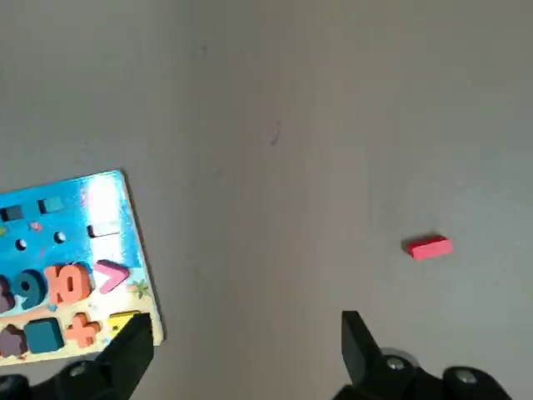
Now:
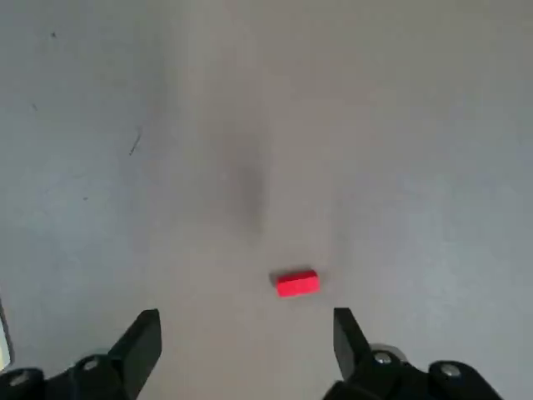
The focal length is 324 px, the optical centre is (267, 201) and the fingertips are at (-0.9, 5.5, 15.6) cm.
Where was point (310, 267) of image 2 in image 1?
[438, 233]
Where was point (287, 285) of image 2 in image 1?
[420, 249]
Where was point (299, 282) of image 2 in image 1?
[432, 246]
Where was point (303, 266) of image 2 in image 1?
[432, 233]
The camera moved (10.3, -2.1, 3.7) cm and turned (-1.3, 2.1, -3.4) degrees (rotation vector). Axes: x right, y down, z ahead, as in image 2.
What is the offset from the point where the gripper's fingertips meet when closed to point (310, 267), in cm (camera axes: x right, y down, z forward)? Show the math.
In image 1: (438, 233)
Lens distortion: small
Corrected for the turn = (438, 233) rotated by (1.3, -2.1, 3.4) degrees = (421, 235)
Shift in x = 421 - 310 = 111 px
Pixels from centre = 421 - 267 = 154 px
Depth = (focal length · move right - pixels from centre · move ahead) / shift = (324 · 10.3 - 154 · 3.7) / 111 = (3337.2 - 569.8) / 111 = 2767.4 / 111 = 24.9 cm
Right of the camera = (x - centre x) · depth / focal length = (310 - 267) · 24.9 / 324 = 3.3 cm
Down from the camera = (y - centre y) · depth / focal length = (267 - 201) · 24.9 / 324 = 5.1 cm
From the fingertips = (right, down, depth) - fingertips = (3.3, 5.1, 24.9) - (-0.9, 5.5, 15.6) = (4.2, -0.4, 9.3) cm
Would closing now pinch that exact spot? no
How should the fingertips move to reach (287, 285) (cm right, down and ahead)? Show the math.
In image 1: (420, 249)
Lens distortion: small
Corrected for the turn = (420, 249) rotated by (1.3, -2.1, 3.4) degrees = (402, 249)
Shift in x = 402 - 287 = 115 px
Pixels from centre = 402 - 267 = 135 px
Depth = (focal length · move right - pixels from centre · move ahead) / shift = (324 · 10.3 - 135 · 3.7) / 115 = (3337.2 - 499.5) / 115 = 2837.7 / 115 = 24.7 cm
Right of the camera = (x - centre x) · depth / focal length = (287 - 267) · 24.7 / 324 = 1.5 cm
Down from the camera = (y - centre y) · depth / focal length = (285 - 201) · 24.7 / 324 = 6.4 cm
From the fingertips = (right, down, depth) - fingertips = (1.5, 6.4, 24.7) - (-0.9, 5.5, 15.6) = (2.4, 0.9, 9.1) cm
Would closing now pinch that exact spot? no
